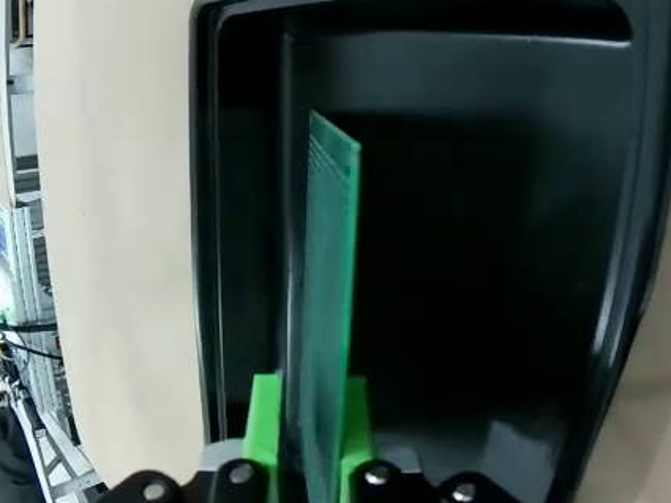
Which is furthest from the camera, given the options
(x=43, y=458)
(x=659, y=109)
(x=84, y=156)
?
(x=43, y=458)

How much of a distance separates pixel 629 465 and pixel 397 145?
104 mm

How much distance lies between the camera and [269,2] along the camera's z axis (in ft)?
0.463

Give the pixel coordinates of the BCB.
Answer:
(329, 273)

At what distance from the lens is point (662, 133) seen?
78mm

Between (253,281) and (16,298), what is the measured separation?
1.341m

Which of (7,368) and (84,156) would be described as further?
(7,368)

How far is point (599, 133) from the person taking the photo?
0.110 metres

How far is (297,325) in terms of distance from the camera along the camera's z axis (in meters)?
0.200

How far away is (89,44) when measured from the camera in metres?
0.305

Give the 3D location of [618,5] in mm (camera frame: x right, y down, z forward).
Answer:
(48, -41, 81)

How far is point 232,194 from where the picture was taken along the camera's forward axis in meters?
0.180

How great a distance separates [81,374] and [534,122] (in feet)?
1.437

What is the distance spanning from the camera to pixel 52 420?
1.458 metres

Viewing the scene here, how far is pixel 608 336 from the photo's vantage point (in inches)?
3.57

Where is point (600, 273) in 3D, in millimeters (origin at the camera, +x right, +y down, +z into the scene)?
(59, 5, 117)

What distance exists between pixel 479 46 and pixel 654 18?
2.30 inches

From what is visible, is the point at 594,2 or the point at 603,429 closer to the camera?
the point at 594,2
